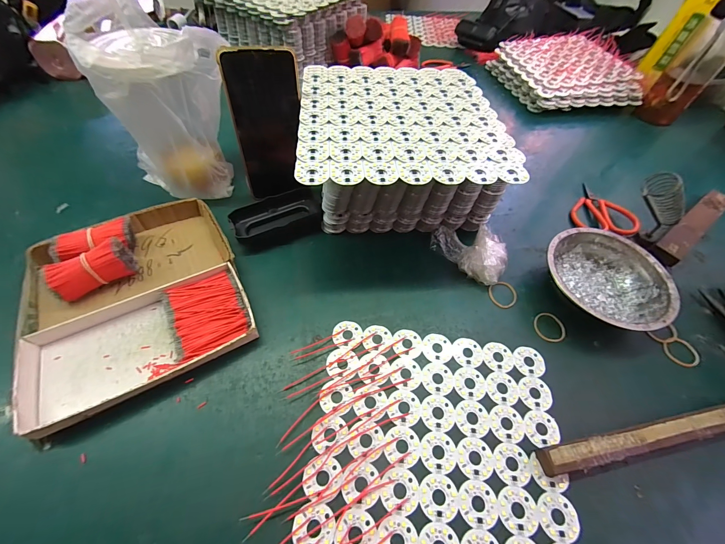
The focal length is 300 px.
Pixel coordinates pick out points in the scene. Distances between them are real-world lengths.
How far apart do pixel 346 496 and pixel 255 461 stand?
78mm

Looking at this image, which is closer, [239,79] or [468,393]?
[468,393]

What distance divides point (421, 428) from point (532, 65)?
2.357 feet

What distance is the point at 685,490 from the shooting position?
252 mm

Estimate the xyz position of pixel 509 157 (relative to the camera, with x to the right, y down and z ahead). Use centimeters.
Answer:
(14.4, -11.3, 29.9)

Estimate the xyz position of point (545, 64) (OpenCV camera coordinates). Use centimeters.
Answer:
(37.4, -42.4, 62.1)

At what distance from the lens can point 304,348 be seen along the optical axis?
0.996ft

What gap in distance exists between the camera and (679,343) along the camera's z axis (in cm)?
32.2

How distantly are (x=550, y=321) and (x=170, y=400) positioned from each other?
15.21 inches

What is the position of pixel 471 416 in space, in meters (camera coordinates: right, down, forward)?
(0.098, 0.130, 0.274)

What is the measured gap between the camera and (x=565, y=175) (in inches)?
19.24

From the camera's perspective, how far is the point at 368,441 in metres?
0.258

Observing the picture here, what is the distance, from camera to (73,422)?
24.7cm

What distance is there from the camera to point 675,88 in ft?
1.736

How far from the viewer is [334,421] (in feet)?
0.869

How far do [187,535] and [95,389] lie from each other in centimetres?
14.6

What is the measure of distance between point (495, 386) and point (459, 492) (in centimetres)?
9.7

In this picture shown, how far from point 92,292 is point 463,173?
15.53 inches

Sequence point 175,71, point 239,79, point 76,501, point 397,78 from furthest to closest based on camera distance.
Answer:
1. point 239,79
2. point 397,78
3. point 175,71
4. point 76,501

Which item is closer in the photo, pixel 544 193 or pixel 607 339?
pixel 607 339

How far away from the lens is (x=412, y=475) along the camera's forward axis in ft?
0.808

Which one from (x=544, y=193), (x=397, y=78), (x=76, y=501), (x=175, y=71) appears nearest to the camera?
(x=76, y=501)

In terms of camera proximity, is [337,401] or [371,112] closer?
[337,401]
